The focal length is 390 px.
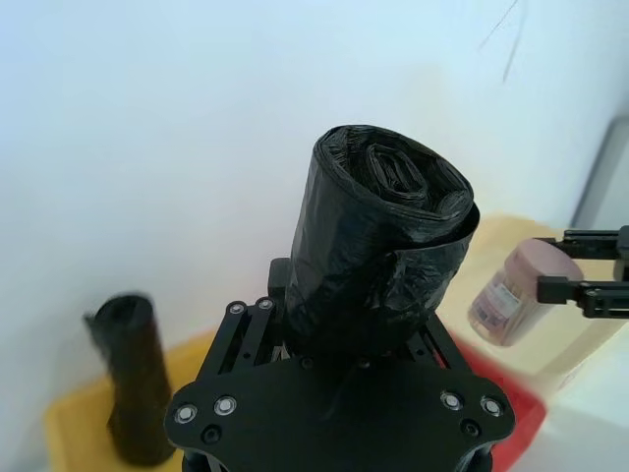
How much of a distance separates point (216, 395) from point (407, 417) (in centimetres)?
5.2

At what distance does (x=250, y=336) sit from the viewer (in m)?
0.14

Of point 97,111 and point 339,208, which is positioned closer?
point 339,208

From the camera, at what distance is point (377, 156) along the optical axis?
0.393 ft

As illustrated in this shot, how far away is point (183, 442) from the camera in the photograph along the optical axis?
0.10m

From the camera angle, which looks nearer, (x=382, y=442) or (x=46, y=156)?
(x=382, y=442)

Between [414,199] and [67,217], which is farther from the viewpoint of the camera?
[67,217]

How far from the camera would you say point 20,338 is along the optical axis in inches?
11.21

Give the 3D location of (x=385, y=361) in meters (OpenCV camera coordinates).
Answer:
(0.023, 0.039, 0.121)

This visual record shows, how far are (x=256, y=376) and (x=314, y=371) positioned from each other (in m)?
0.02

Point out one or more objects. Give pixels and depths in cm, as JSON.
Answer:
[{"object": "slim black roll", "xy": [133, 394], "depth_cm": 31.9}]

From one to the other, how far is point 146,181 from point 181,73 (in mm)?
84

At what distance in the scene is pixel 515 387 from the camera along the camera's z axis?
362 millimetres

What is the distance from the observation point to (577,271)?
10.06 inches

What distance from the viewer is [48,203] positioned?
25.5 cm

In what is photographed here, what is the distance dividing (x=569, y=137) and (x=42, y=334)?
36.84 inches

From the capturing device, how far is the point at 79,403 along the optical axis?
0.34m

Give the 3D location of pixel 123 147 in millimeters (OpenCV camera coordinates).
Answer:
(-136, -64, 274)
